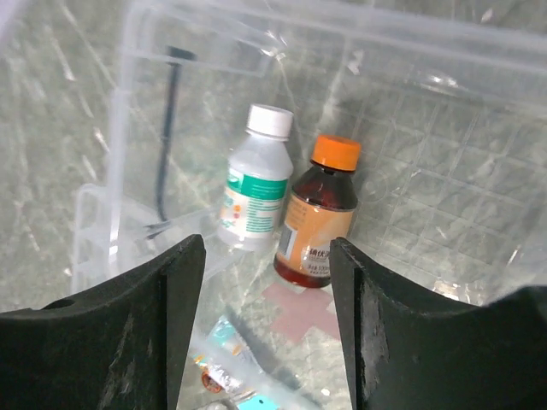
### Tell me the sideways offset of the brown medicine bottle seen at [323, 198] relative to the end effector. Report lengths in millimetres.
right: 29 mm

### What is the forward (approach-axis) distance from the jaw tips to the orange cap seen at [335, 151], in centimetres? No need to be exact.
7 cm

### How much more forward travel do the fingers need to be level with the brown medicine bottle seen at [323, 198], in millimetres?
51 mm

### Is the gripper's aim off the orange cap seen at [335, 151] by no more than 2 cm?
no

